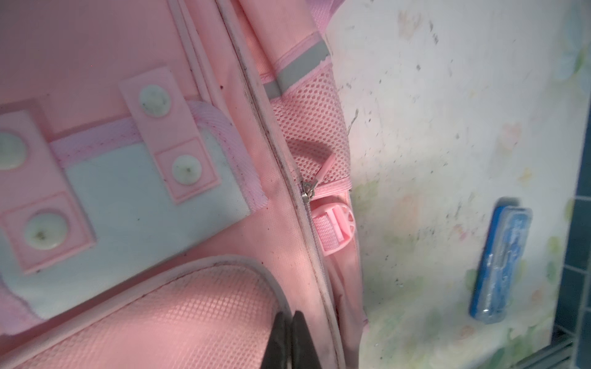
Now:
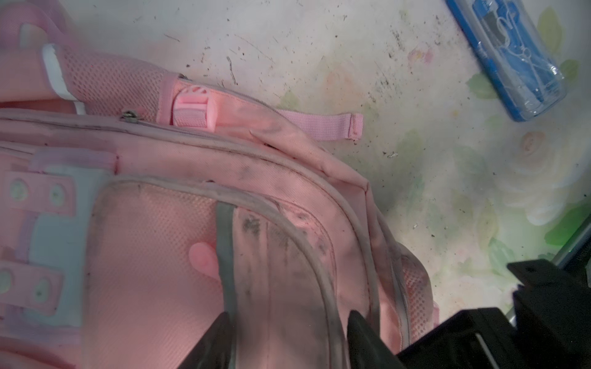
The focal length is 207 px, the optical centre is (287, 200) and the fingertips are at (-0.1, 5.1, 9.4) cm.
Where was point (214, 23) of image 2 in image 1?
[368, 71]
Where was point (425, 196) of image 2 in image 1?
[396, 327]
